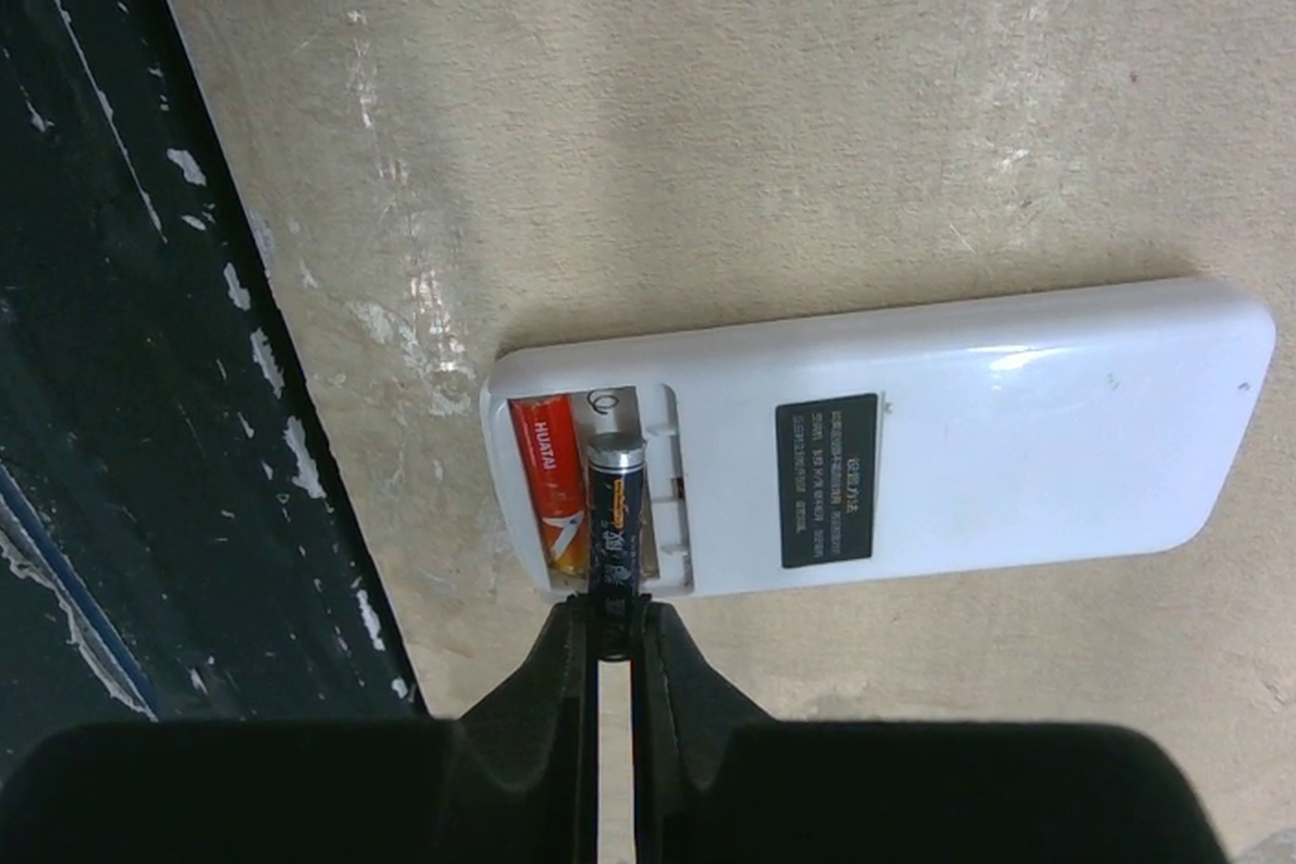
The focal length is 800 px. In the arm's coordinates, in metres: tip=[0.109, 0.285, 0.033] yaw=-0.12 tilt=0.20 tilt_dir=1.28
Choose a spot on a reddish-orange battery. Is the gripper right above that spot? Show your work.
Reddish-orange battery: pixel (541, 414)
Going straight down, the gripper lands at: (615, 516)
Error right in the image ≈ -0.013 m
Error up in the image ≈ 0.034 m
Image right, in the arm's axes = (cos(yaw), sin(yaw)) = (cos(-0.12), sin(-0.12)) = (0.993, -0.120)
Image up, in the arm's axes = (-sin(yaw), cos(yaw)) = (0.120, 0.993)
Move = error right × image right + error up × image up = -0.013 × (0.993, -0.120) + 0.034 × (0.120, 0.993) = (-0.009, 0.035) m
Target = tip + move = (0.109, 0.285) + (-0.009, 0.035) = (0.100, 0.320) m
Length of the move = √((-0.009)² + 0.035²) = 0.036 m
Lined up (within 0.02 m)? 0.036 ≥ 0.02, so no
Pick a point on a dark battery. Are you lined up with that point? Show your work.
Dark battery: pixel (616, 449)
Going straight down, the gripper lands at: (615, 516)
Error right in the image ≈ 0.000 m
Error up in the image ≈ 0.029 m
Image right, in the arm's axes = (cos(yaw), sin(yaw)) = (cos(-0.12), sin(-0.12)) = (0.993, -0.120)
Image up, in the arm's axes = (-sin(yaw), cos(yaw)) = (0.120, 0.993)
Move = error right × image right + error up × image up = 0.000 × (0.993, -0.120) + 0.029 × (0.120, 0.993) = (0.003, 0.029) m
Target = tip + move = (0.109, 0.285) + (0.003, 0.029) = (0.112, 0.314) m
Length of the move = √(0.003² + 0.029²) = 0.029 m
Lined up (within 0.02 m)? 0.029 ≥ 0.02, so no
